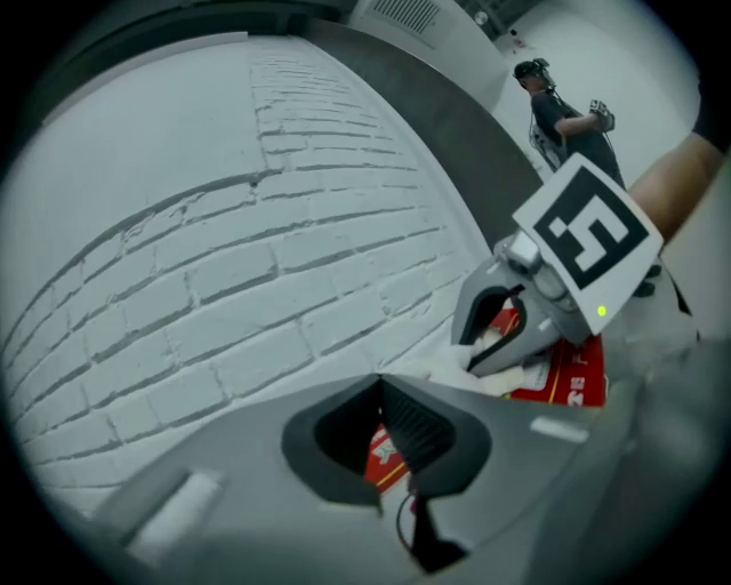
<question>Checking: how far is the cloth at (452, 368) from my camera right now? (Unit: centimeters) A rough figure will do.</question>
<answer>~13cm</answer>
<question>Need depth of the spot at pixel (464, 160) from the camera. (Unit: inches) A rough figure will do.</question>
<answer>~14in</answer>
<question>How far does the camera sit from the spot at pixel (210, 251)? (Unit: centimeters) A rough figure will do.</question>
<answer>~18cm</answer>
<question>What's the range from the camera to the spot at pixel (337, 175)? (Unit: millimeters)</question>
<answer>~300mm</answer>
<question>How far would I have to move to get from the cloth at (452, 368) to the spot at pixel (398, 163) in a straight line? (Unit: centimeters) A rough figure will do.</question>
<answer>~47cm</answer>
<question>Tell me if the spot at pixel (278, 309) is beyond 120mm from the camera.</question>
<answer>Yes</answer>
